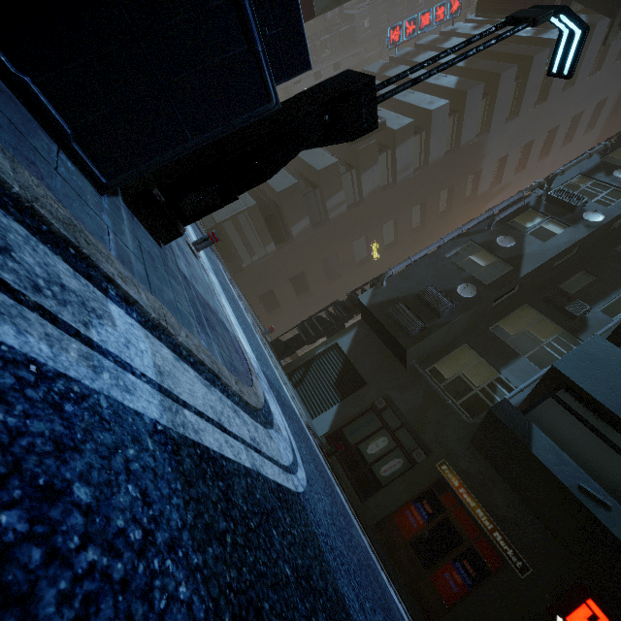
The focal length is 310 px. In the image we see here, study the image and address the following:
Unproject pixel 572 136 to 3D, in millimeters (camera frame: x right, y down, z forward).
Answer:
(25756, -17091, 30469)

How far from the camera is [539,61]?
2252cm

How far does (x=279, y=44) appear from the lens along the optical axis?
2373mm

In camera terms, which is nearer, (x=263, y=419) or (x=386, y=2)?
(x=263, y=419)

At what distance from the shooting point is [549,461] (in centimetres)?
659

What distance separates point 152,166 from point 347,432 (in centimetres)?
1063

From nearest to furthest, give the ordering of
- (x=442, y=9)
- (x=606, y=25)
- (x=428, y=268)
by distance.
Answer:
(x=428, y=268) < (x=606, y=25) < (x=442, y=9)

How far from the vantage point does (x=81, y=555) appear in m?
0.71

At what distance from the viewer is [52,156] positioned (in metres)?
1.95

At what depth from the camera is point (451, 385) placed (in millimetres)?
11062

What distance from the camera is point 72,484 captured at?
0.79 m

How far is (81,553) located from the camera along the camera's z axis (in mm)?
716

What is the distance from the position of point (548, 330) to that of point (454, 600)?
9.03 meters

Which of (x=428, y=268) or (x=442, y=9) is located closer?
(x=428, y=268)

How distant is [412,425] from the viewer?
34.3 feet

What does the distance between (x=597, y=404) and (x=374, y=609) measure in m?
7.03

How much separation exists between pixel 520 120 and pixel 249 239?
2439 centimetres

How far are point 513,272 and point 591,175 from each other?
6.63 metres

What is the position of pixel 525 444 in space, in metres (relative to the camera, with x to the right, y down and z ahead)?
(4.75, 2.97, 6.86)

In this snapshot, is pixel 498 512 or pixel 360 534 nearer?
pixel 360 534

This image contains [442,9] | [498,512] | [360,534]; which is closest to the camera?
[360,534]

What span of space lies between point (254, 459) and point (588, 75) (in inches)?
1546

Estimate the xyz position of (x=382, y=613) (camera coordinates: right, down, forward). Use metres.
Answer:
(0.88, 3.70, 3.79)
